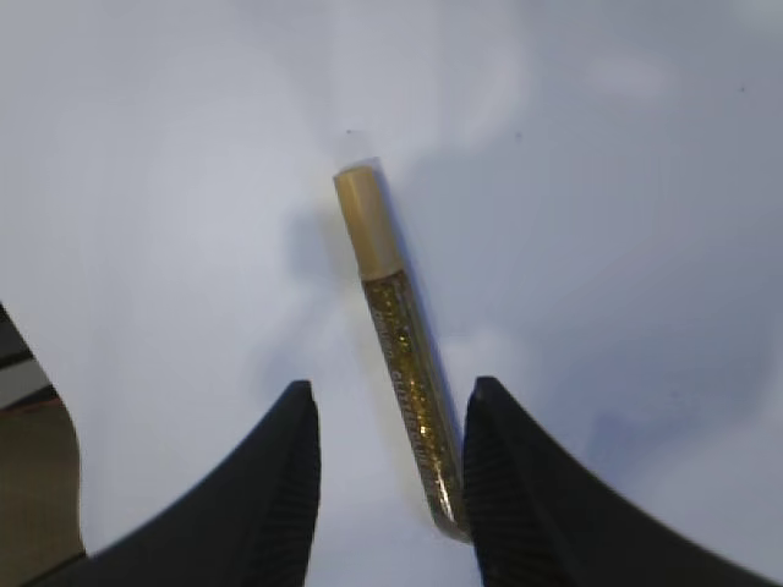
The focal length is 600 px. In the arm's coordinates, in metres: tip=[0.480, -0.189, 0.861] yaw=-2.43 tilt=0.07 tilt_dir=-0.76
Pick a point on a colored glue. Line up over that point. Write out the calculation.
Colored glue: at (404, 355)
Where the gripper would land: (385, 290)
Gap right in the image ≈ 0.005 m
Gap up in the image ≈ -0.022 m
Image right, in the arm's axes = (cos(yaw), sin(yaw)) = (cos(-2.43), sin(-2.43)) = (-0.757, -0.653)
Image up, in the arm's axes = (-sin(yaw), cos(yaw)) = (0.653, -0.757)
Move = gap right × image right + gap up × image up = 0.005 × (-0.757, -0.653) + (-0.022) × (0.653, -0.757) = (-0.018, 0.013) m
Goal = tip + move = (0.480, -0.189) + (-0.018, 0.013) = (0.462, -0.176) m
Length of the move = √((-0.018)² + 0.013²) = 0.022 m
Lined up already (within 0.02 m)? 0.022 ≥ 0.02, so no
